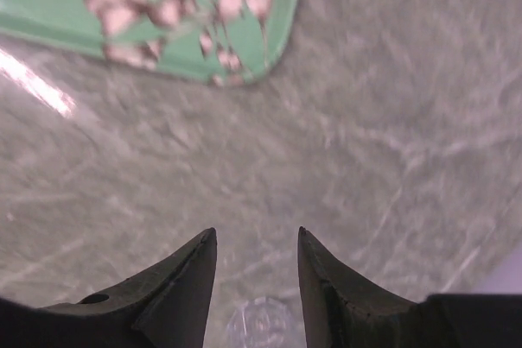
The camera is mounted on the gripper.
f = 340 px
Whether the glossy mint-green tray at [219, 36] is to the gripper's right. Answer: No
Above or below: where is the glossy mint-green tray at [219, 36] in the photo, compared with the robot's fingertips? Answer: Above
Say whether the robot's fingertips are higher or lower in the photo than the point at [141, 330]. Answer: Higher
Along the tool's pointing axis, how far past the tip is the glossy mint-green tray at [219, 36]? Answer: 165 millimetres
